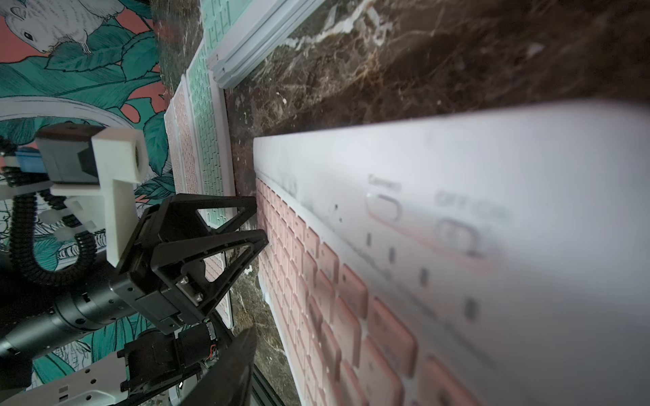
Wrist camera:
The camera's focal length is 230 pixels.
right of the claw: the pink keypad near <380, 382>? (Y/N)
Y
